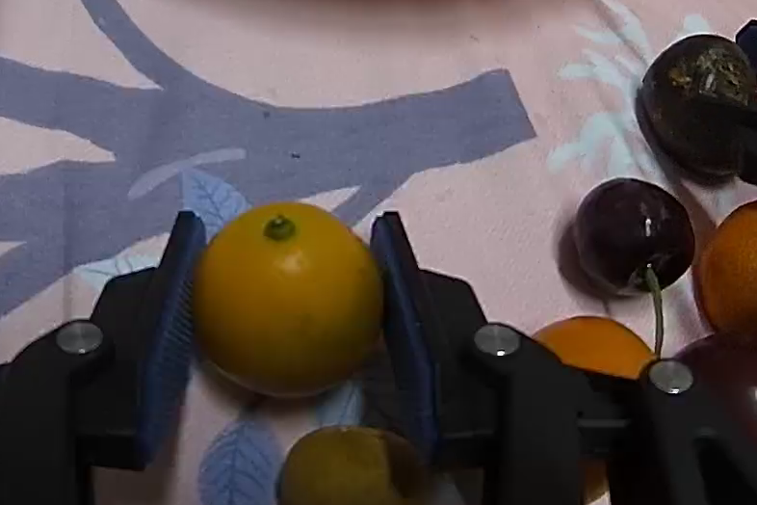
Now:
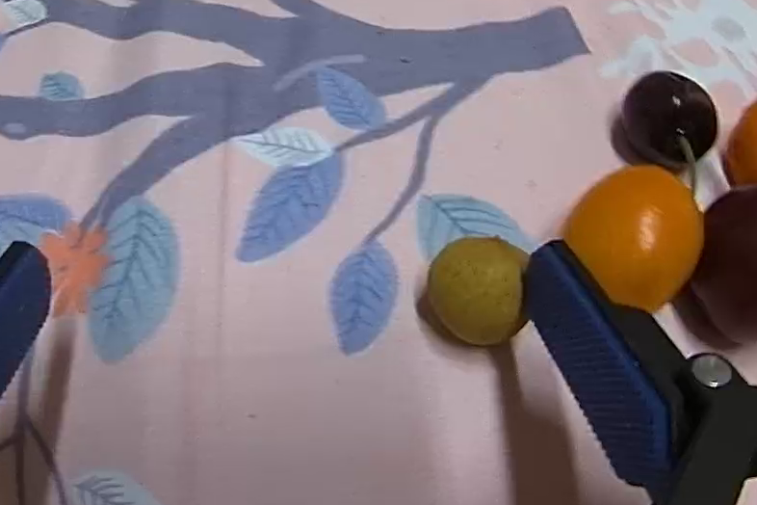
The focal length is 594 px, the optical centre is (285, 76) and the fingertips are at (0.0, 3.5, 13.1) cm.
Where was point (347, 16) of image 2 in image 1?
[225, 90]
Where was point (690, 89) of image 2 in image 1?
[661, 204]
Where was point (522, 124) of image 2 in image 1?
[446, 243]
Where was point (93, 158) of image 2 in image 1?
out of view
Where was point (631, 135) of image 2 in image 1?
[584, 261]
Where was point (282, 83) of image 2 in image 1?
[139, 188]
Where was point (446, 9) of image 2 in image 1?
[354, 76]
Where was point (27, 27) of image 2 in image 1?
out of view
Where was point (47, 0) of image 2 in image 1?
out of view
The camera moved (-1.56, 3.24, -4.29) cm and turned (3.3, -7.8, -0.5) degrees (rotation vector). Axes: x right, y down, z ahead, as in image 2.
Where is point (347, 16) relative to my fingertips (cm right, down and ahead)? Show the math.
Same point in image 1: (225, 90)
Lens distortion: small
Without the rotation = (225, 90) rotated by (-3.3, 7.8, 0.5) degrees = (306, 124)
Disparity in y = 124 − 16 = 108 px
Pixels from centre = 124 − 76 = 48 px
Depth = (focal length × move down − pixels from centre × move ahead) / disparity = (594 × 3.24 − 48 × (-4.29)) / 108 = (1924.56 − (-205.92)) / 108 = 2130.48 / 108 = 19.7 cm
Right of the camera = (x − centre x) × depth / focal length = (347 − 285) × 19.7 / 594 = 2.1 cm
Down from the camera = (y − centre y) × depth / focal length = (16 − 76) × 19.7 / 594 = -2.0 cm
Offset = (right, down, depth) − fingertips = (2.1, -2.0, 19.7) − (0.0, 3.5, 13.1) = (2.1, -5.5, 6.6) cm
Between the fingers? no
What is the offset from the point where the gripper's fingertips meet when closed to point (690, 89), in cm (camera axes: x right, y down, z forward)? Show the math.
Same point in image 1: (661, 204)
Lens distortion: too large to triangulate
Depth by eye ≈ 13.8 cm
Right of the camera ≈ 11.3 cm
Down from the camera ≈ 0.4 cm
Offset = (right, down, depth) − fingertips = (11.3, 0.4, 13.8) − (0.0, 3.5, 13.1) = (11.3, -3.1, 0.7) cm
Between the fingers? no
